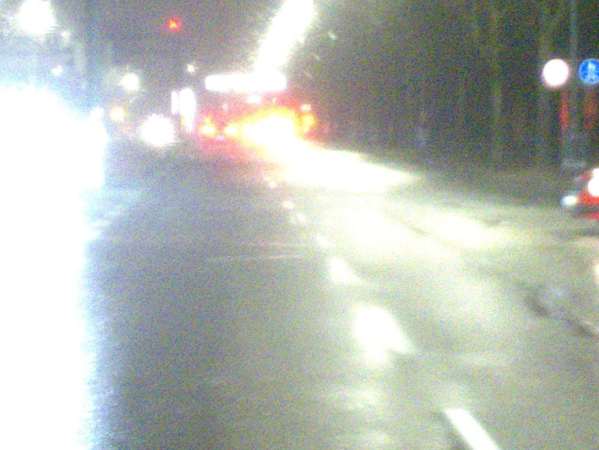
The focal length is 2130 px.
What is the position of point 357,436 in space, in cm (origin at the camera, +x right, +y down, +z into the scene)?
(29, 106, 1076)

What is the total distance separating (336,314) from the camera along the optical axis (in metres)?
17.3

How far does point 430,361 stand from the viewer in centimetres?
1395

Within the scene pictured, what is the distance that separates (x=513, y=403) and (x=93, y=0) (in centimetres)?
3076

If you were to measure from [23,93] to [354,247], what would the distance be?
59.3 feet

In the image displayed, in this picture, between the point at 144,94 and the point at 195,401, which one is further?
the point at 144,94

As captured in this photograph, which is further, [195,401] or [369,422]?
[195,401]

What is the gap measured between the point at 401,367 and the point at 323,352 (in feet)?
3.53

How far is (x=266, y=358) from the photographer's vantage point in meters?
14.3

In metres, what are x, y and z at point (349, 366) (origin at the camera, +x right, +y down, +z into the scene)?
(0.33, 0.91, 13.93)

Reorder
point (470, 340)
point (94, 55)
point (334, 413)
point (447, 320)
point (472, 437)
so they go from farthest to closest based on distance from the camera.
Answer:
point (94, 55) > point (447, 320) > point (470, 340) > point (334, 413) > point (472, 437)

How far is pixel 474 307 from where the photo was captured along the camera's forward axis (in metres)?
18.2

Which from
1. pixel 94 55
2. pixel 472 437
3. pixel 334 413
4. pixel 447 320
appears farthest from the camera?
pixel 94 55

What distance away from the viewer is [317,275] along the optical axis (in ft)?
70.1

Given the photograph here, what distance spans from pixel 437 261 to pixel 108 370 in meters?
9.92

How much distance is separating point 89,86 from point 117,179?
1.91 metres

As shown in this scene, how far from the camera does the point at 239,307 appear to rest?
17906 millimetres

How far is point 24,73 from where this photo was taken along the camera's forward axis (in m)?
42.0

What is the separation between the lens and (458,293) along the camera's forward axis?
62.1 ft

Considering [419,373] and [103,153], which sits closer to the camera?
[419,373]

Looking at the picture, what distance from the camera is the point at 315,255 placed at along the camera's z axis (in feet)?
77.9

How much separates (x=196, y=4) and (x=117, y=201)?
4.20 meters

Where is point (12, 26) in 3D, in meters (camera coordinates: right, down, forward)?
(-5.68, -3.89, 41.85)
